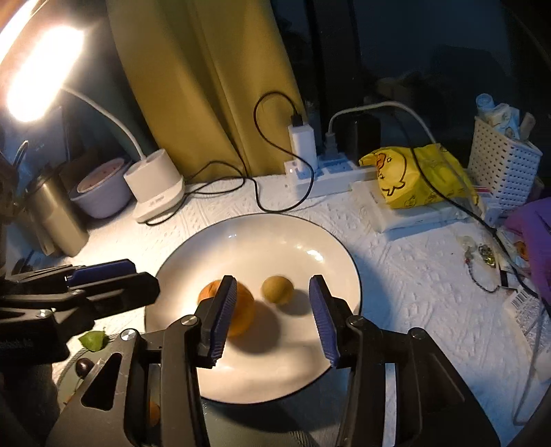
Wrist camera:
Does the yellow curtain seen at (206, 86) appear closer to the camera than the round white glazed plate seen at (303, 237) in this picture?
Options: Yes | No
No
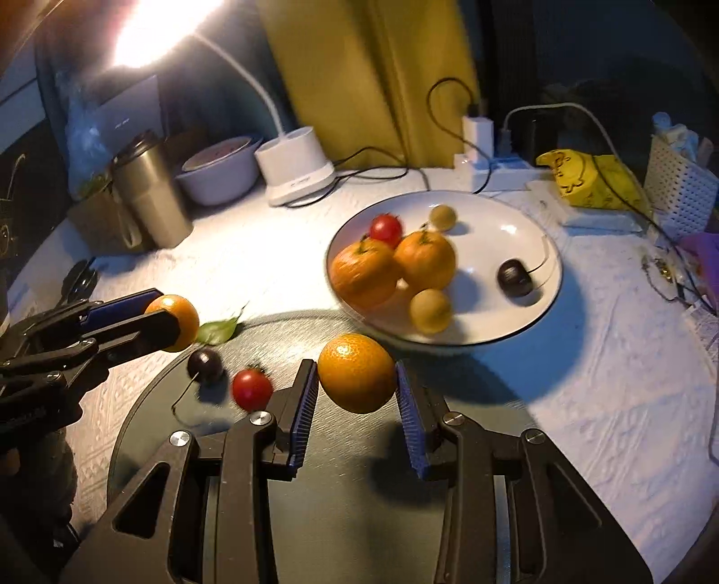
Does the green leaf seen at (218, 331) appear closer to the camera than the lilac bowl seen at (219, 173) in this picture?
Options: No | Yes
Yes
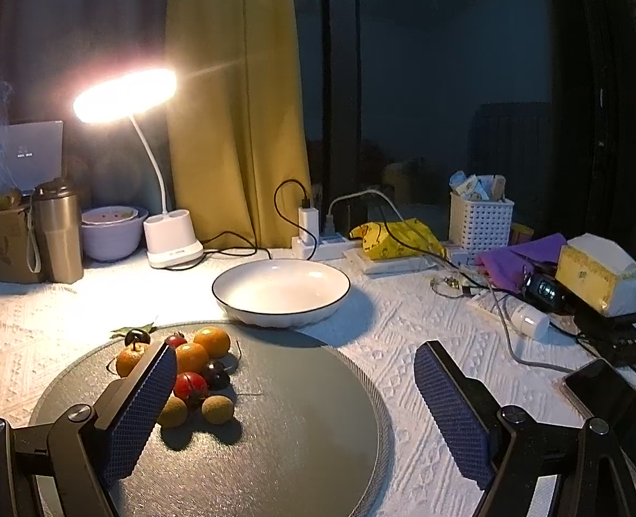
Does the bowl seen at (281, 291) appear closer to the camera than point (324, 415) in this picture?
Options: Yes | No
No
